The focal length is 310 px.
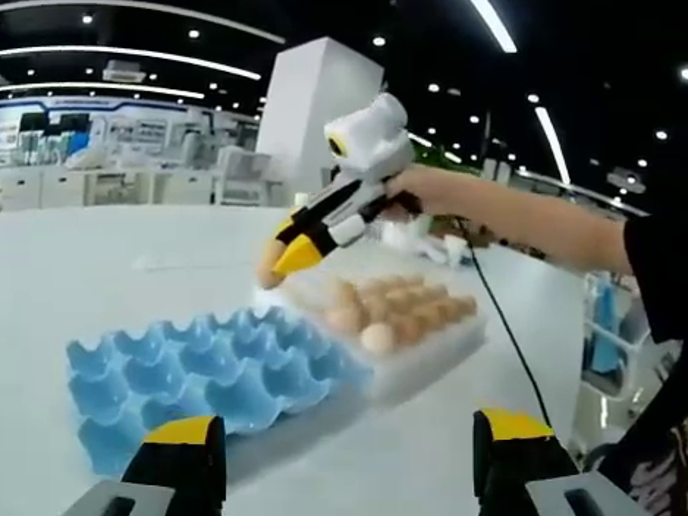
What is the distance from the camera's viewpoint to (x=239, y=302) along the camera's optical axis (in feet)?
1.338

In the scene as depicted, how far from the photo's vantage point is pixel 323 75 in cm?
316.2

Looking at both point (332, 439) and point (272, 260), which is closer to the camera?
point (332, 439)

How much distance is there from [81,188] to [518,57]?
4496mm

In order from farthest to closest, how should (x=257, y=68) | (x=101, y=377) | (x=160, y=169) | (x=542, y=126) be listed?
(x=257, y=68) > (x=542, y=126) > (x=160, y=169) > (x=101, y=377)

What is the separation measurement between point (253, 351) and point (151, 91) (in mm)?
7260

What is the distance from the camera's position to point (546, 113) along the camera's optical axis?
3470 millimetres

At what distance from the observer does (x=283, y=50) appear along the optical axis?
3.751 m

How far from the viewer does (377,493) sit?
0.552 feet

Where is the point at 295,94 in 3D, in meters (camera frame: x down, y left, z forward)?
(-1.974, 0.577, 3.357)

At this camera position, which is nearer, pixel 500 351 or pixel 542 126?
pixel 500 351

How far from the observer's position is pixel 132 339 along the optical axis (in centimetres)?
22.2

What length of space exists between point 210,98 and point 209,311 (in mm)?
6873

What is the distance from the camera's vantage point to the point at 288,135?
3421 millimetres

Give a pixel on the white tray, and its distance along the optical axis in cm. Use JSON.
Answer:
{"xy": [442, 351], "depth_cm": 34.1}

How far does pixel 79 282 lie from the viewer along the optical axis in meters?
0.330

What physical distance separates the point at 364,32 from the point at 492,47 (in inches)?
60.08

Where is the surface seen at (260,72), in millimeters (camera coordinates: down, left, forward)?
(-3233, 1437, 4582)
